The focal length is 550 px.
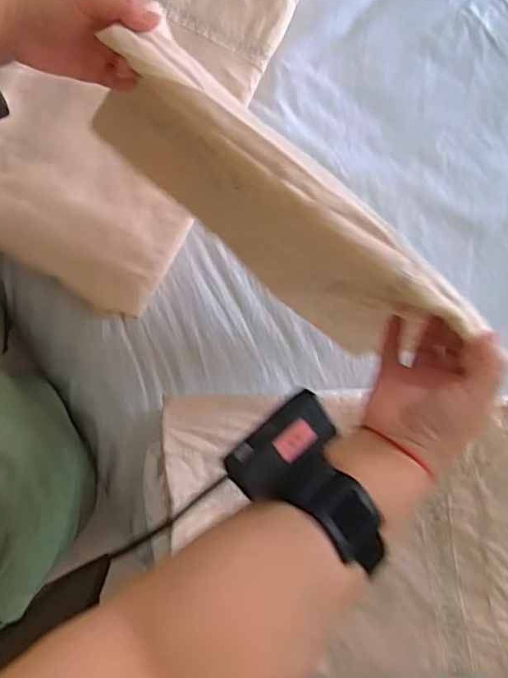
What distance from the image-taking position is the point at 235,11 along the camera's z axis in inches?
26.73

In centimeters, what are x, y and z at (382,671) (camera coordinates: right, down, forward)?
(12.5, 33.1, 68.1)

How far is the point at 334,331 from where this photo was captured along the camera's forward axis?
2.141 feet

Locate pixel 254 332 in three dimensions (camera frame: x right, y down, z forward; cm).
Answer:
(-0.2, -1.5, 75.5)

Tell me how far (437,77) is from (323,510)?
67.5 cm

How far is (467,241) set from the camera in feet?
2.558

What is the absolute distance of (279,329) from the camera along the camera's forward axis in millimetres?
757

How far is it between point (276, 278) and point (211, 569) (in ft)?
1.193

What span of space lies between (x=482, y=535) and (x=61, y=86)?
0.743m

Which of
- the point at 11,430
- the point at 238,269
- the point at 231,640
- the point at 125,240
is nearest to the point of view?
the point at 231,640

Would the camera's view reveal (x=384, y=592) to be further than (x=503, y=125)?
No

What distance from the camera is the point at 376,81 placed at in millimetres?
763

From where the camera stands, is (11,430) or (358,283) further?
(358,283)

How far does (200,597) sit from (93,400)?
0.480 meters

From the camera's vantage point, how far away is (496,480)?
2.205ft

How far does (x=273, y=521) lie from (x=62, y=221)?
0.483m

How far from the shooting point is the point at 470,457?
2.223ft

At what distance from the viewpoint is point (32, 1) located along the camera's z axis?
0.339 meters

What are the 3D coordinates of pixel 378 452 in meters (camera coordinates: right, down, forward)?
(0.078, 0.067, 0.393)

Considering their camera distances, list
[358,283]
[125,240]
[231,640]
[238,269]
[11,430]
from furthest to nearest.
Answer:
[238,269] > [125,240] > [358,283] > [11,430] > [231,640]

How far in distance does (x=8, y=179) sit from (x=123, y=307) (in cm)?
23.6

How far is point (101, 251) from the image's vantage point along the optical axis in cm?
67.8

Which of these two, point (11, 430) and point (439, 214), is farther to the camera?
point (439, 214)
